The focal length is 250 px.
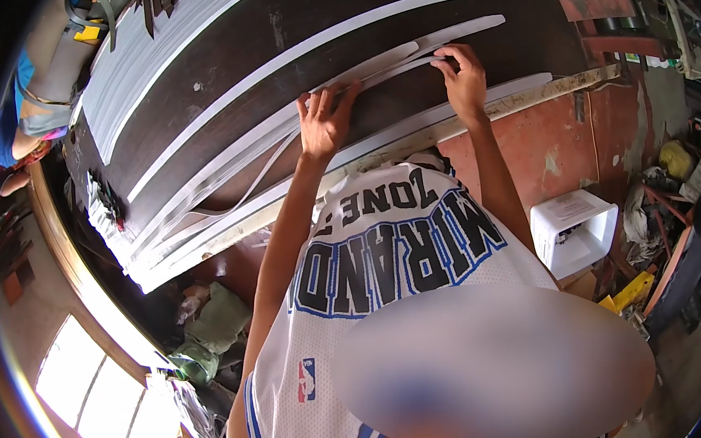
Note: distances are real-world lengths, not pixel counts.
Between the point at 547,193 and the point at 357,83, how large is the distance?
159.5 cm

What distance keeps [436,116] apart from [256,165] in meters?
0.361

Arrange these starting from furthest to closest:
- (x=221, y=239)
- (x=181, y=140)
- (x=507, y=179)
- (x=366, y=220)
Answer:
1. (x=221, y=239)
2. (x=181, y=140)
3. (x=507, y=179)
4. (x=366, y=220)

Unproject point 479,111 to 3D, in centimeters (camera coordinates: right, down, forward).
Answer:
(20.2, -17.1, 33.5)

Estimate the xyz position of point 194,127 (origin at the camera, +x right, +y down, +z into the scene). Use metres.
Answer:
(-0.345, -0.195, 0.447)

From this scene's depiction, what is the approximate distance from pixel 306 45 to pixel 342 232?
33.6 cm

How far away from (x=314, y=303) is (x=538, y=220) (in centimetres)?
153.8

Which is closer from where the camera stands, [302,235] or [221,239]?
[302,235]

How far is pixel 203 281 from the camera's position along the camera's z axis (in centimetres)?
186.1

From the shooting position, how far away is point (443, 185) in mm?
295

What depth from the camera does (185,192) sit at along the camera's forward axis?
521 millimetres

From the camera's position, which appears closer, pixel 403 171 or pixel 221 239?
pixel 403 171

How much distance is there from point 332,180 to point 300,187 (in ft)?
0.349

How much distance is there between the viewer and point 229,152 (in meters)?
0.469

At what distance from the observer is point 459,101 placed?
34.4 centimetres

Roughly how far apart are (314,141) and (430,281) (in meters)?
0.293

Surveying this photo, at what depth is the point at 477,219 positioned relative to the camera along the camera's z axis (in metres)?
0.240

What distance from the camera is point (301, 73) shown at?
39.2cm

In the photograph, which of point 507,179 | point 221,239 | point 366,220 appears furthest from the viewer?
point 221,239

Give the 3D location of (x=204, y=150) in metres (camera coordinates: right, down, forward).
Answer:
(-0.332, -0.149, 0.485)

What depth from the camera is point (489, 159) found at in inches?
13.21

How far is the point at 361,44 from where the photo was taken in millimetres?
363

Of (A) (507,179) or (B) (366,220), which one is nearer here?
(B) (366,220)
